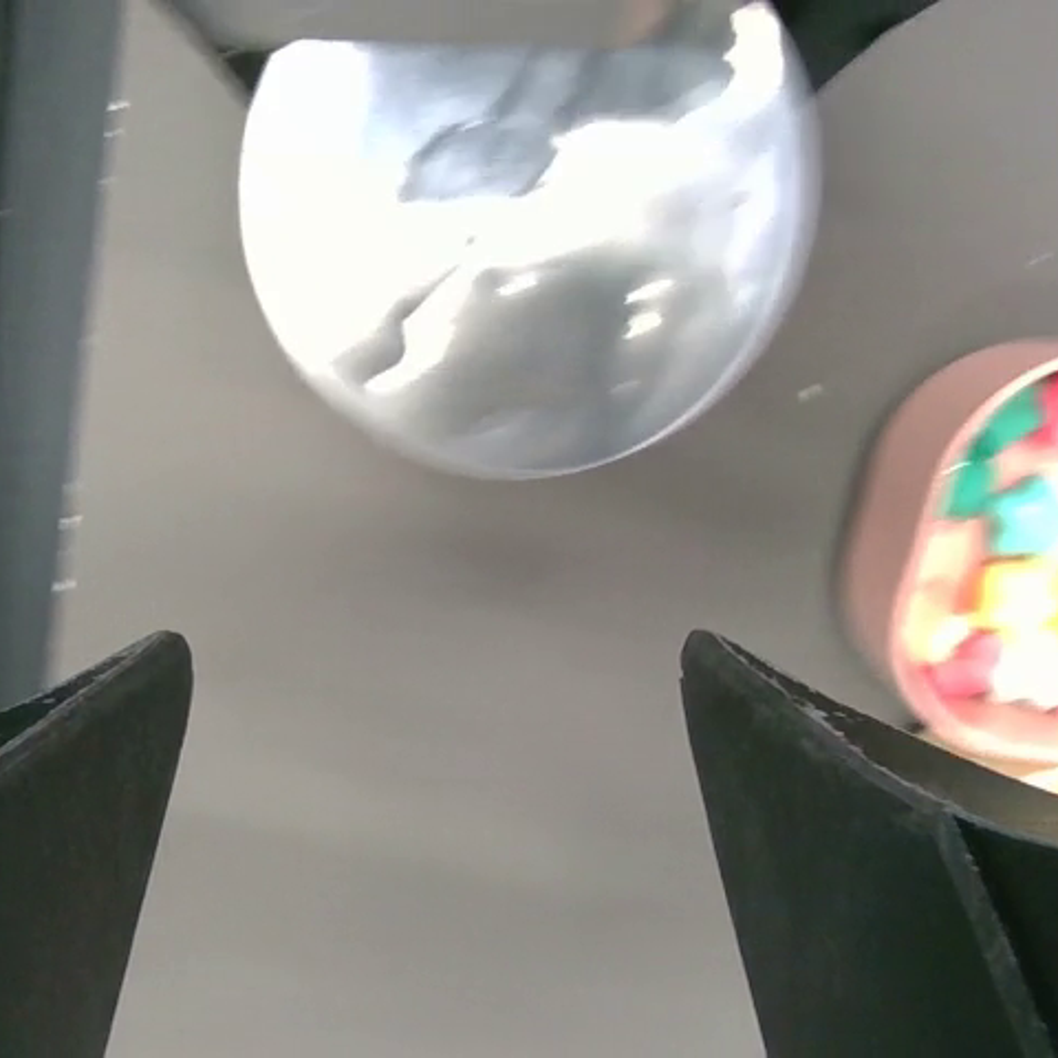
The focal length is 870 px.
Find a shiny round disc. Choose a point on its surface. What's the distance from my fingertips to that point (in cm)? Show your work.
Where the fingertips would meet: pixel (434, 653), depth ≈ 14.9 cm
Shiny round disc: pixel (523, 254), depth ≈ 13.1 cm
Ahead = object depth − fingertip depth = 13.1 − 14.9 = -1.8 cm
Right of the fingertips ≈ 1.4 cm
Down from the fingertips ≈ -6.3 cm
Straight-line distance = √(ahead² + right² + down²) = √((-1.8)² + 1.4² + (-6.3)²) = 6.7 cm
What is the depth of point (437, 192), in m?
0.13
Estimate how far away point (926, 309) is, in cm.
22.7
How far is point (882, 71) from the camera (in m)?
0.21
